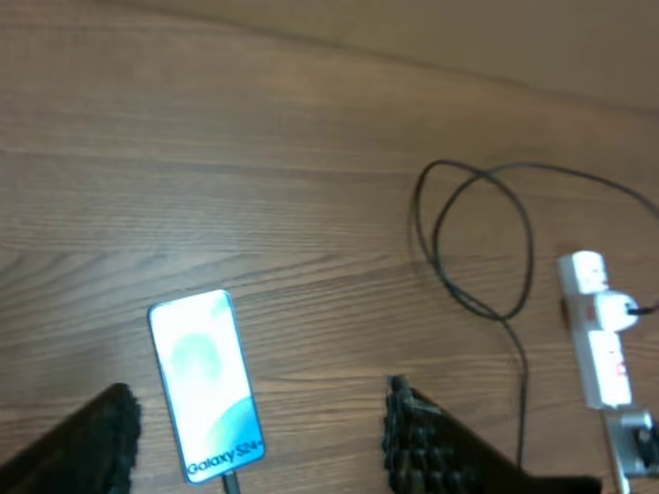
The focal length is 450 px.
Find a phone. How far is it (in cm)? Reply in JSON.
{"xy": [220, 441], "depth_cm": 39.6}
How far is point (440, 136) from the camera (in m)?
0.577
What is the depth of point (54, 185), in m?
0.391
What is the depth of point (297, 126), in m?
0.497
